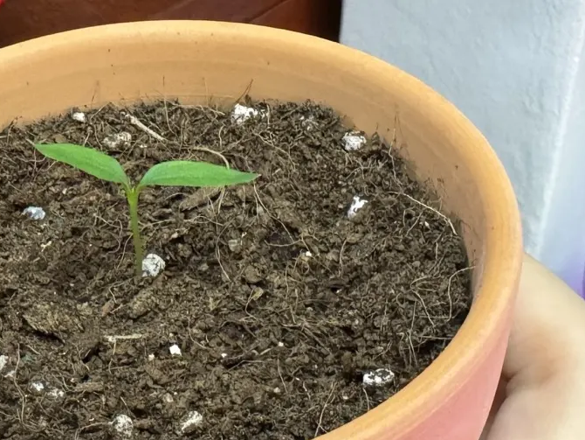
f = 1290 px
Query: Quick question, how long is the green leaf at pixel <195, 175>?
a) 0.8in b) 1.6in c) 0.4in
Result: a)
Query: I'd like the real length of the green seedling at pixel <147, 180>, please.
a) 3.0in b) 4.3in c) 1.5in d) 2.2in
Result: c)
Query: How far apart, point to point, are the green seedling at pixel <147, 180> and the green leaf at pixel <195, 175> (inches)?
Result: 0.4in
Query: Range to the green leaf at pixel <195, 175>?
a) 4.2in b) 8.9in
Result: b)
